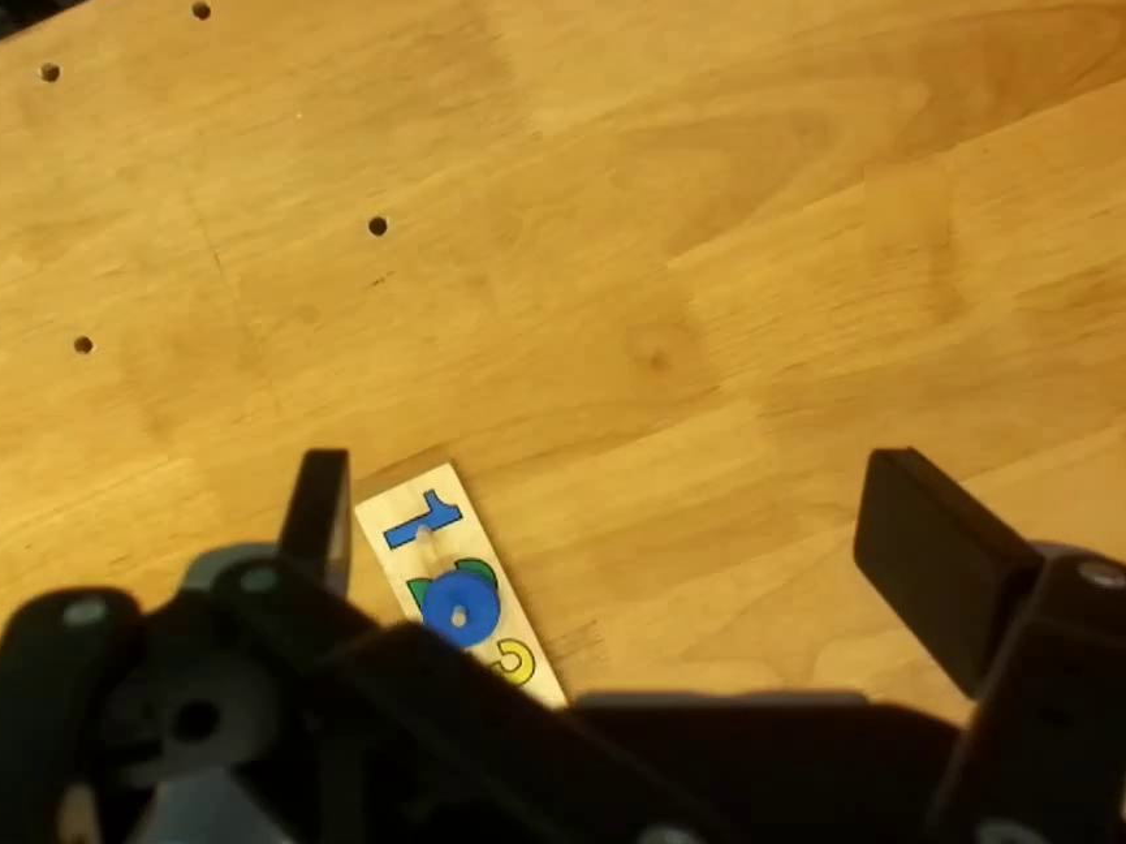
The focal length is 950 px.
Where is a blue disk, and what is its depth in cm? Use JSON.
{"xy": [458, 591], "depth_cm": 46.2}
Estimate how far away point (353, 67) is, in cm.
44.8
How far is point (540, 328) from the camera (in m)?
0.457
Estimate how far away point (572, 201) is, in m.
0.449
